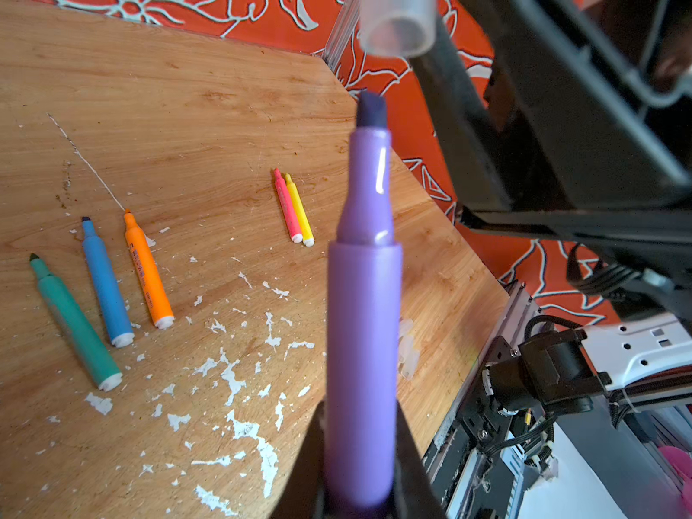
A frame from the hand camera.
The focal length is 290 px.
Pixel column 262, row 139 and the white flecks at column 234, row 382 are 345 mm apart.
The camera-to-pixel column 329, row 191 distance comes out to 488 mm.
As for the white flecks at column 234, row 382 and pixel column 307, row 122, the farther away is pixel column 307, row 122.
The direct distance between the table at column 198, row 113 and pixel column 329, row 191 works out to 220 mm.
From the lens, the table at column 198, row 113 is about 424 mm away.
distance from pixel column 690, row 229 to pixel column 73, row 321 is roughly 337 mm
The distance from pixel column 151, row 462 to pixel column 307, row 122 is 516 mm.
